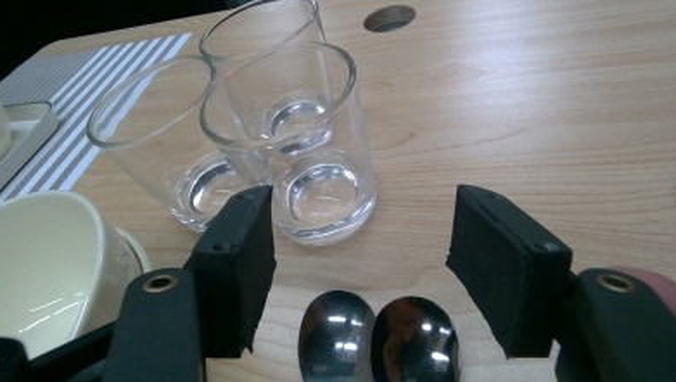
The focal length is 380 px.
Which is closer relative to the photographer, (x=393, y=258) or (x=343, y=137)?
(x=343, y=137)

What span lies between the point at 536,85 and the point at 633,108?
0.181 ft

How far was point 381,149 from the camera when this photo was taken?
9.74 inches

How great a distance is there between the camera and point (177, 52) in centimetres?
43.0

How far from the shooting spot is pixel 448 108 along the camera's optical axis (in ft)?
0.844

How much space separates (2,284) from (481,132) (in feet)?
0.862

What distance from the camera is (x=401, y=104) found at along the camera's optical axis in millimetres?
272

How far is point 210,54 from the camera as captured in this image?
0.209m

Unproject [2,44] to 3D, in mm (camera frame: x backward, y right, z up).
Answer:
(-1023, -932, 409)

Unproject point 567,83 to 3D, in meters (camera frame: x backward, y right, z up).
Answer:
(-0.244, 0.149, 0.070)

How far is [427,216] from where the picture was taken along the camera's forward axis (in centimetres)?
20.6

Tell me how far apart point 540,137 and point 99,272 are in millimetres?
228

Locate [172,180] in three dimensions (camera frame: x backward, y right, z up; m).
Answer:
(-0.195, -0.087, 0.005)

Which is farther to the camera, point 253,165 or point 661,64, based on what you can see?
point 661,64

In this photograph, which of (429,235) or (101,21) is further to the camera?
(101,21)

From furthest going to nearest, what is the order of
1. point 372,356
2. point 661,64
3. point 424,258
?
1. point 661,64
2. point 424,258
3. point 372,356

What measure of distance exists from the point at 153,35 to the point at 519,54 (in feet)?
1.447

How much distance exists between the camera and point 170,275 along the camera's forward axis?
0.069 metres

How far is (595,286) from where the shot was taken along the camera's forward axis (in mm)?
66

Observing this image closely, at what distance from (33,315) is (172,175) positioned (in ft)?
0.294

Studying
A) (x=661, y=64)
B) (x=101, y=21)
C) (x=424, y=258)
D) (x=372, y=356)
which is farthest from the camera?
(x=101, y=21)

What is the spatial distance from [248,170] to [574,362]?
135 millimetres

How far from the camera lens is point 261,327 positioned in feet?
0.619
